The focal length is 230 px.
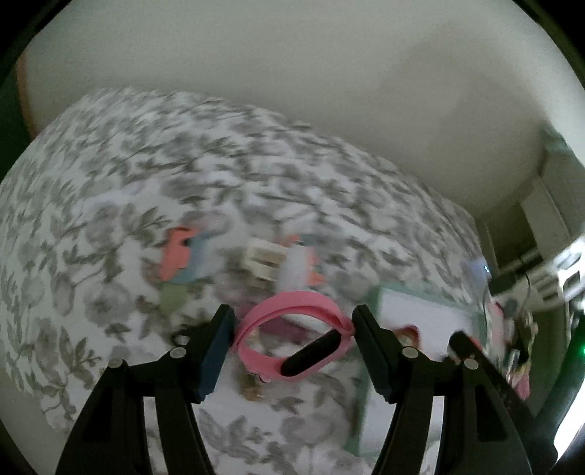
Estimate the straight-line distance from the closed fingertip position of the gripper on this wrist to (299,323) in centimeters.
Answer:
11.9

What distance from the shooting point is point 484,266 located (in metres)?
0.39

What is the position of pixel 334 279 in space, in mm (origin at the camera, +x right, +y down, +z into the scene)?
(58, 38, 296)

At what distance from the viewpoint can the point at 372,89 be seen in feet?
1.24

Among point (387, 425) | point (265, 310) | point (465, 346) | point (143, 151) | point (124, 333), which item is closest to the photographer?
point (265, 310)

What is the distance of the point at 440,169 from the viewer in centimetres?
48.8

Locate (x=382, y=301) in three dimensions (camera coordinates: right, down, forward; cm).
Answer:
(13.0, 7.2, 29.7)

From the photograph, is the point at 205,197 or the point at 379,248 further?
the point at 379,248

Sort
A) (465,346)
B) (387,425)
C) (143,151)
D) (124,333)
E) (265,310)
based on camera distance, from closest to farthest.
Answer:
(265,310), (465,346), (124,333), (387,425), (143,151)

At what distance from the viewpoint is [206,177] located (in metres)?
0.30

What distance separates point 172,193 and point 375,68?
0.47 meters

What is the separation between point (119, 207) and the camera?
24.7cm

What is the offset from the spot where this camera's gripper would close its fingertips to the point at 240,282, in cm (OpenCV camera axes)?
(-6.0, 0.2, 12.8)

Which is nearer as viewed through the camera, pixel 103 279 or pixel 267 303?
pixel 267 303

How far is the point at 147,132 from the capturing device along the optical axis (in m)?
0.32

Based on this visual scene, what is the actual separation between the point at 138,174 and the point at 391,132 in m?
0.54

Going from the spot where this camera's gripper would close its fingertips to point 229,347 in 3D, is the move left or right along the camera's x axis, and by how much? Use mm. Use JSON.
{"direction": "left", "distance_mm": 31}

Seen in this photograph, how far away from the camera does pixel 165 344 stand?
0.660 ft

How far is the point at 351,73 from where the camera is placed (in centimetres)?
35.9

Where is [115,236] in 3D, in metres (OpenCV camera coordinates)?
(-0.233, -0.019, 0.230)

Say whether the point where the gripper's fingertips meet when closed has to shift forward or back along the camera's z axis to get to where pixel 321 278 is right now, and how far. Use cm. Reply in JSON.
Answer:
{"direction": "forward", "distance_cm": 13.9}

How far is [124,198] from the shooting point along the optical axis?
0.25 metres

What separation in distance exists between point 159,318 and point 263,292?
0.13m

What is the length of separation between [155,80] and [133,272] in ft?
1.81

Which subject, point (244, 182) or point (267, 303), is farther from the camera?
point (244, 182)

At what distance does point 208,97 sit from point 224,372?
1.831ft

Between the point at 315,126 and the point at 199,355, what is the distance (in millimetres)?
535
